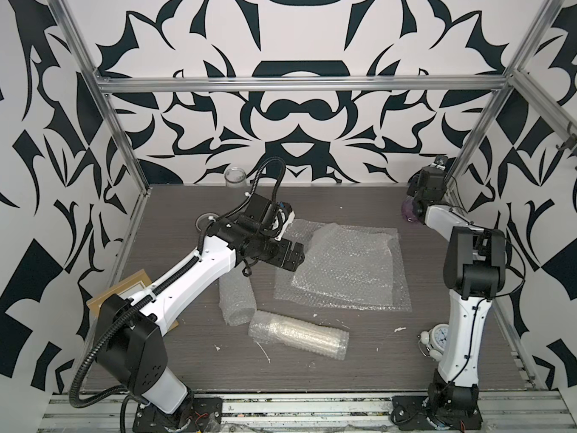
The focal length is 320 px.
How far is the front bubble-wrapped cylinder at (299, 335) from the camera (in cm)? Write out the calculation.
Physical size ≈ 8.0 cm
Opposite edges: (296, 351), (302, 319)
Size in the image = √((302 − 296)² + (351 − 319)²) = 33 px
Depth = focal length × physical size / size in the image = 320 × 8.0 / 33 = 77.6 cm
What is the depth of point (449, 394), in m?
0.66
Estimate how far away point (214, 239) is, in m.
0.56
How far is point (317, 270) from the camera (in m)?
0.98
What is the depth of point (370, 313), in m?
0.92
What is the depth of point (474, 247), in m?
0.66
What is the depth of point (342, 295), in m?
0.94
